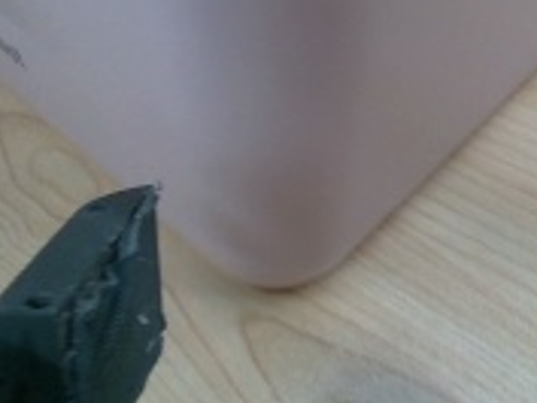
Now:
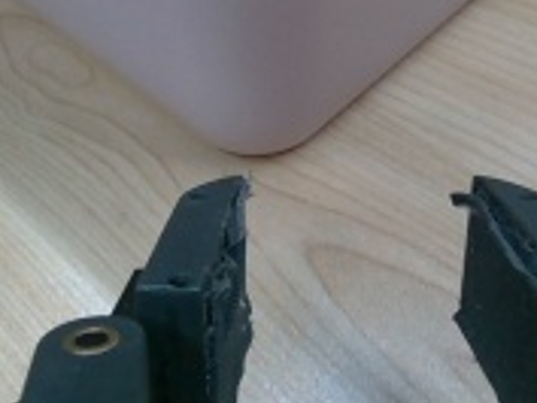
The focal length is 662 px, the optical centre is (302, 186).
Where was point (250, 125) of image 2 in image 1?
[271, 266]
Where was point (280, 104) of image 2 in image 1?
[305, 245]
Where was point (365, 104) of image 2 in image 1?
[396, 223]
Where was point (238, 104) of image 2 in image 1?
[258, 247]
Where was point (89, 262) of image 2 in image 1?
out of view
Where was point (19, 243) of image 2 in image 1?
hidden
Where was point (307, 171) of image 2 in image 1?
[334, 306]
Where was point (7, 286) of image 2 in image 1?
out of view
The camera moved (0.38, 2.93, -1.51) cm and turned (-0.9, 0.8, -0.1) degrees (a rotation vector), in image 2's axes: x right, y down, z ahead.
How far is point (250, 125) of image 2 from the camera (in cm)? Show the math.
Match in image 1: (271, 266)
Lens distortion: small
Without the rotation = (271, 266) rotated by (0.9, -0.8, 0.1) degrees = (262, 255)
Disparity in y = 255 - 125 = 130 px
Pixels from centre = 255 - 186 = 69 px
Depth = (focal length * move down - pixels from centre * move ahead) / disparity = (662 * 2.93 - 69 * (-1.51)) / 130 = (1939.66 - (-104.19)) / 130 = 2043.85 / 130 = 15.7 cm
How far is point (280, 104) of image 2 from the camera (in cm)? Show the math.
Match in image 1: (305, 245)
Lens distortion: small
Without the rotation = (305, 245) rotated by (0.9, -0.8, 0.1) degrees = (296, 235)
Disparity in y = 235 - 104 = 131 px
Pixels from centre = 235 - 186 = 49 px
Depth = (focal length * move down - pixels from centre * move ahead) / disparity = (662 * 2.93 - 49 * (-1.51)) / 131 = (1939.66 - (-73.99)) / 131 = 2013.65 / 131 = 15.4 cm
